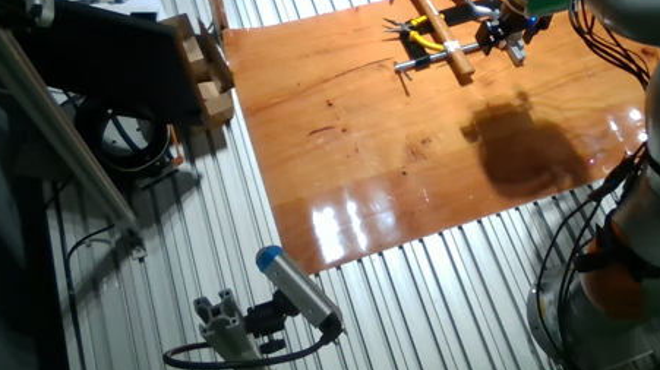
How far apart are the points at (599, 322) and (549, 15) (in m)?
0.572
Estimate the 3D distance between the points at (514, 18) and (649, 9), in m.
0.397
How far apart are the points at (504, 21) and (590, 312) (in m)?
0.540
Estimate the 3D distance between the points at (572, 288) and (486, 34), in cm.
49.1
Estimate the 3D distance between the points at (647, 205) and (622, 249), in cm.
8.0
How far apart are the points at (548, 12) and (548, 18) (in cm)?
1.3
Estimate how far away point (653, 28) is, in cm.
84.4
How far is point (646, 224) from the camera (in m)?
0.896
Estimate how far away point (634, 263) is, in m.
0.918
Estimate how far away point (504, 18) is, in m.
1.233
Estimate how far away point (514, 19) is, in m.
1.212
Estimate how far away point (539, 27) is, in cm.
130.8
